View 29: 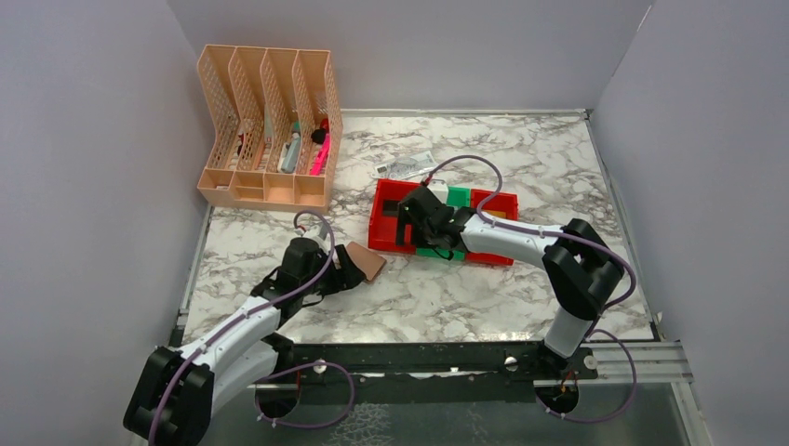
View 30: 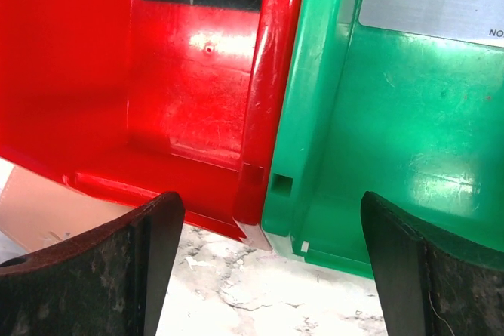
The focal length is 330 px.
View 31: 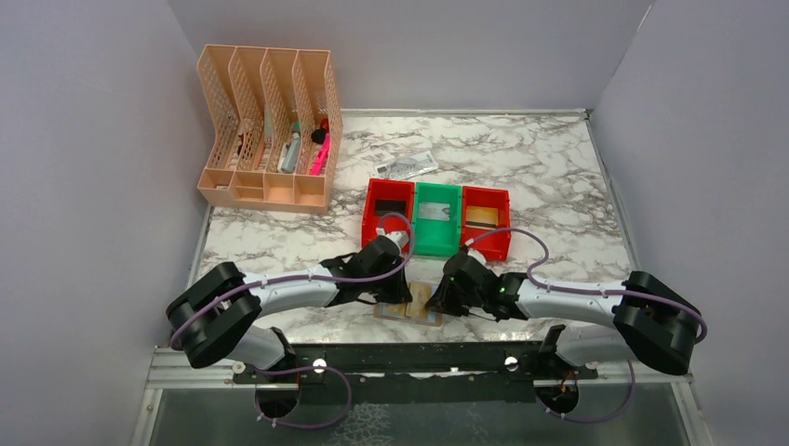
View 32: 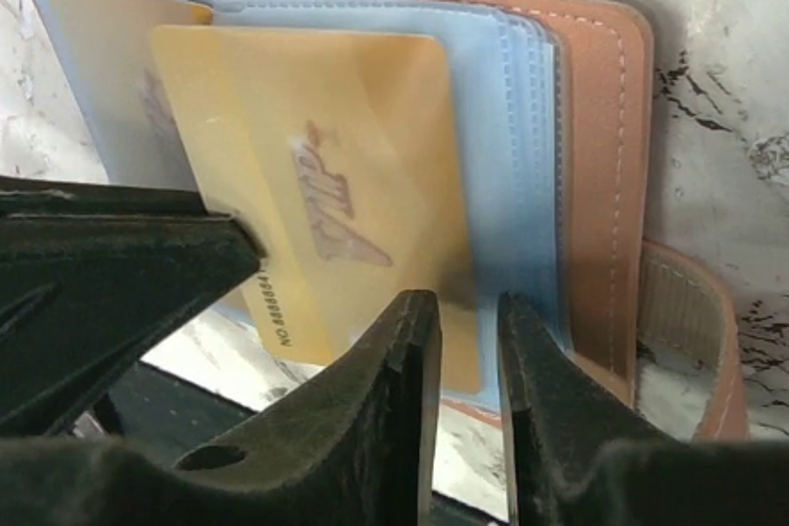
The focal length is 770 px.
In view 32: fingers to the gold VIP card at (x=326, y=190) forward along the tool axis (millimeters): 17
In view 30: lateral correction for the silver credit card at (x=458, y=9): right
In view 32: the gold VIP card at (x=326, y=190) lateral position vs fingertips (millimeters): left 27
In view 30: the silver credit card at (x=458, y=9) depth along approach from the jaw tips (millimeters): 60
